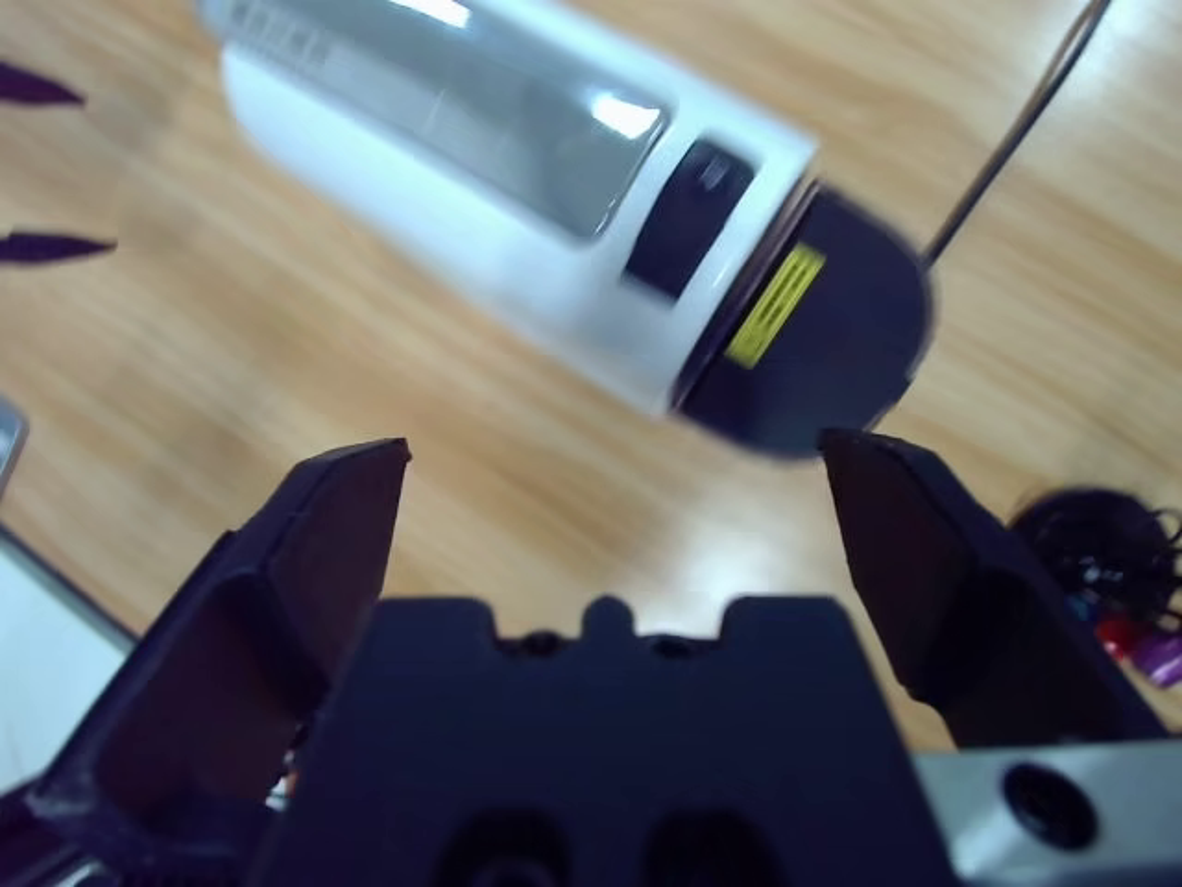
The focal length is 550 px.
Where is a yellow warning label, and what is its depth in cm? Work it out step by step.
Position in the image: (802, 267)
Edge pixels: (738, 362), (813, 249)
Span in pixels = sqrt((813 - 738)**2 + (362 - 249)**2) = 136 px
Real span ~ 5.0 cm
Depth = focal length * real span / span in pixels = 550 * 5.0 / 136 = 20.2 cm
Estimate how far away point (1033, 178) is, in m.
0.350
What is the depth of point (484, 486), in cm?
40.6
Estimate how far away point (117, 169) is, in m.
0.428
